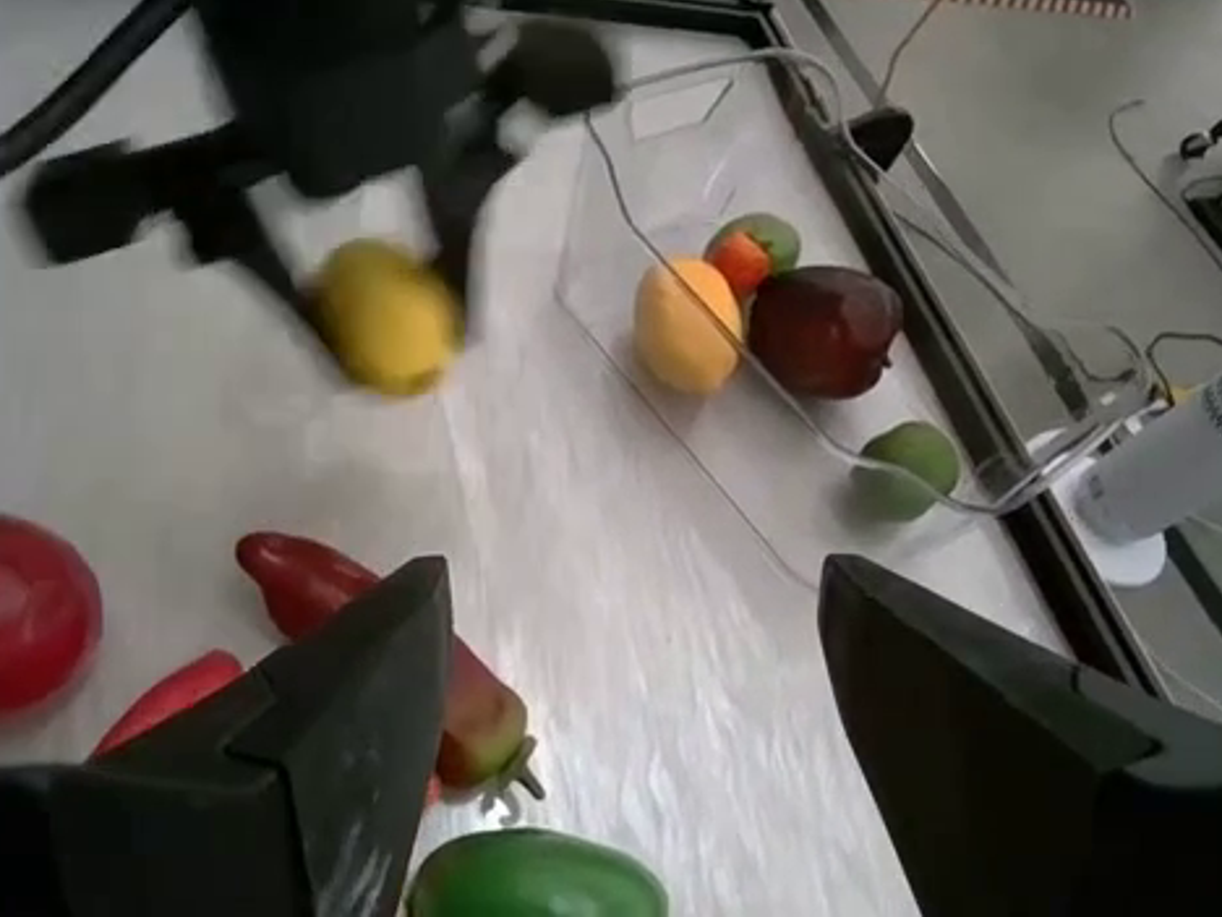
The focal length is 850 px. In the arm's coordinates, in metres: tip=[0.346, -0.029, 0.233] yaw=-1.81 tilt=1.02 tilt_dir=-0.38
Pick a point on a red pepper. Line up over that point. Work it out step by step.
Red pepper: at (306, 578)
Going straight down, the gripper lands at: (456, 866)
Gap right in the picture ≈ -0.059 m
Gap up in the picture ≈ 0.096 m
Picture right, in the arm's axes = (cos(yaw), sin(yaw)) = (cos(-1.81), sin(-1.81)) = (-0.237, -0.972)
Picture up, in the arm's axes = (-sin(yaw), cos(yaw)) = (0.972, -0.237)
Move = gap right * picture right + gap up * picture up = -0.059 * (-0.237, -0.972) + 0.096 * (0.972, -0.237) = (0.107, 0.035) m
Goal = tip + move = (0.346, -0.029) + (0.107, 0.035) = (0.453, 0.006) m
Distance to move = sqrt(0.107^2 + 0.035^2) = 0.113 m
Already lined up (within 0.02 m)? 0.113 >= 0.02, so no
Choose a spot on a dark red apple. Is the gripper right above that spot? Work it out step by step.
Dark red apple: at (823, 327)
Going straight down, the gripper lands at: (456, 866)
Gap right in the picture ≈ 0.167 m
Gap up in the picture ≈ 0.258 m
Picture right, in the arm's axes = (cos(yaw), sin(yaw)) = (cos(-1.81), sin(-1.81)) = (-0.237, -0.972)
Picture up, in the arm's axes = (-sin(yaw), cos(yaw)) = (0.972, -0.237)
Move = gap right * picture right + gap up * picture up = 0.167 * (-0.237, -0.972) + 0.258 * (0.972, -0.237) = (0.211, -0.223) m
Goal = tip + move = (0.346, -0.029) + (0.211, -0.223) = (0.557, -0.252) m
Distance to move = sqrt(0.211^2 + (-0.223)^2) = 0.307 m
Lined up (within 0.02 m)? 0.307 >= 0.02, so no
